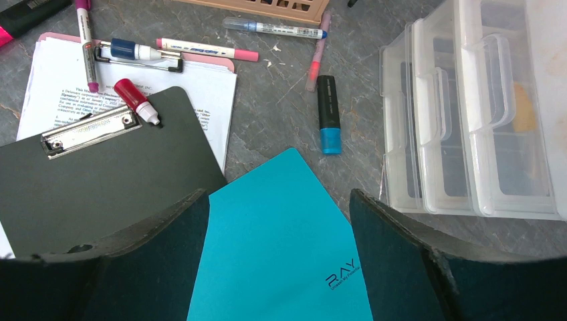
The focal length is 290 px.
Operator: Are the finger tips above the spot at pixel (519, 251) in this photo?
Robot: Yes.
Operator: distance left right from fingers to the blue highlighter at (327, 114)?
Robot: The left/right displacement of the blue highlighter at (327, 114) relative to the tool tip is 0.06 m right.
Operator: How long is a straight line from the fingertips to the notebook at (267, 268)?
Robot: Measured from the fingertips, the notebook at (267, 268) is 0.19 m away.
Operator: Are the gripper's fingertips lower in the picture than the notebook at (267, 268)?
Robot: No.
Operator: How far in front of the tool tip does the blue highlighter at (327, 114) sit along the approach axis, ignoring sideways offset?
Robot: Ignoring sideways offset, the blue highlighter at (327, 114) is ahead of the fingertips along the tool axis by 0.20 m.
